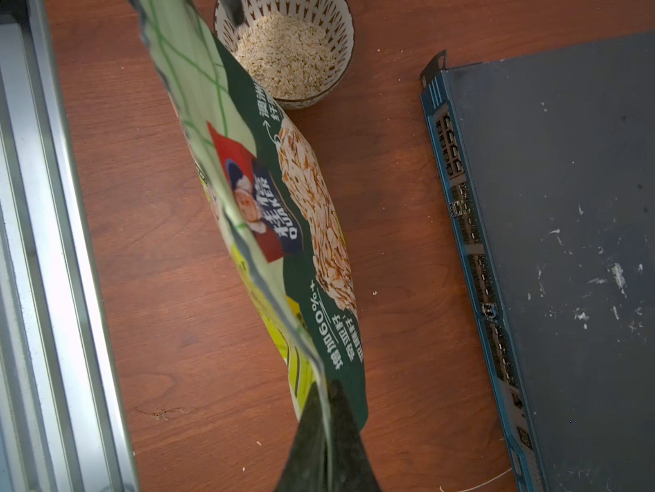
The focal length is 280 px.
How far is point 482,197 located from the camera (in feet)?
0.852

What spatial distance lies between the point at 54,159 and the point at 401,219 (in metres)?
0.329

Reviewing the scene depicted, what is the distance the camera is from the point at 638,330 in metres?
0.279

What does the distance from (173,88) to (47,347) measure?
0.298 meters

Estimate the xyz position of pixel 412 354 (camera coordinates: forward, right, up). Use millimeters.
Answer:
(289, 89, -105)

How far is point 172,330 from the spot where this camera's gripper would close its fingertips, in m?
0.218

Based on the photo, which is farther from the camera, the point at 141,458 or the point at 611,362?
the point at 611,362

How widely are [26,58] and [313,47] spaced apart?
258 millimetres

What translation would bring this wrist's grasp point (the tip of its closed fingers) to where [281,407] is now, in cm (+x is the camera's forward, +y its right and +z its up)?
(17.4, -4.5, -9.6)

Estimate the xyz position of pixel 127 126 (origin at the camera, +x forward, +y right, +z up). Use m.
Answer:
(0.256, -0.187, 0.104)

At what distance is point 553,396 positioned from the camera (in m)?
0.262

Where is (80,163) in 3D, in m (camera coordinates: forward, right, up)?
(0.250, -0.224, 0.070)

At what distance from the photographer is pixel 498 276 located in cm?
25.9

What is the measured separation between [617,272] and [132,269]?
0.474m

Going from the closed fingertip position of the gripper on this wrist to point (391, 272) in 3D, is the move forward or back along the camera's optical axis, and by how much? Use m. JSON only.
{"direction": "forward", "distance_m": 0.193}

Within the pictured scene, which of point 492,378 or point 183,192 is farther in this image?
point 492,378

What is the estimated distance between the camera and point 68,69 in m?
0.251

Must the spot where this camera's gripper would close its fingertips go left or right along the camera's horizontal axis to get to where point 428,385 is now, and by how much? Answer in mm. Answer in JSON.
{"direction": "right", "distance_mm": 105}

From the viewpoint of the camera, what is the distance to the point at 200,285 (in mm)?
262

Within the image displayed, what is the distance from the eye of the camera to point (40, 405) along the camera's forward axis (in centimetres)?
24.0

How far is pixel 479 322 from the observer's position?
0.969 feet

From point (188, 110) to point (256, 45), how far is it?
0.774ft

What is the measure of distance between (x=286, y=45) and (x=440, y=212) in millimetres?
219

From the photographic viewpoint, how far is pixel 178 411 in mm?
256

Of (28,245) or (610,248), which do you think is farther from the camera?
(610,248)
